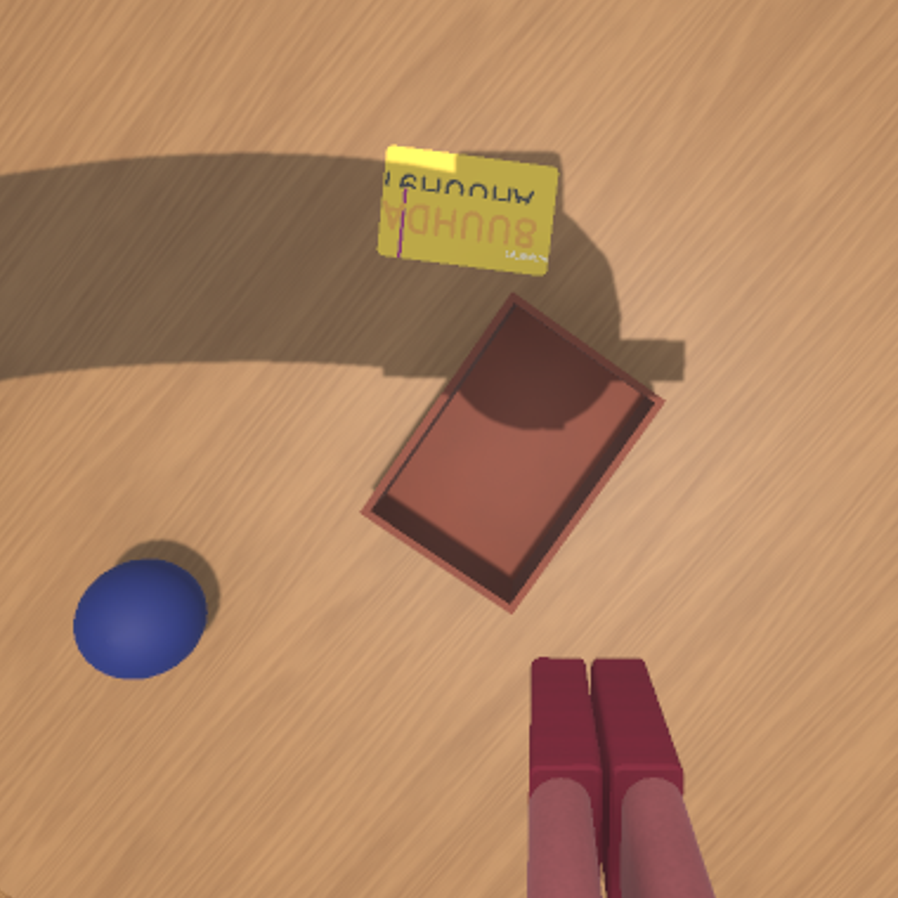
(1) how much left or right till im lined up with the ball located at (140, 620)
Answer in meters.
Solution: It's 0.191 m to the left.
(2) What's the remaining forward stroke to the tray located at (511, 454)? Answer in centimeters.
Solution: 25.7 cm along the approach axis.
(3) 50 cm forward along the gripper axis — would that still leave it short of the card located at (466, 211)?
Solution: No.
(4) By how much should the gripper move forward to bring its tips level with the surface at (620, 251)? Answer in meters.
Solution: Close to 0.257 m.
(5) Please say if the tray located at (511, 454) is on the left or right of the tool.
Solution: Left, I think.
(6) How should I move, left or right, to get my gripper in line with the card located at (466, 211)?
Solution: Pretty sure it's left.
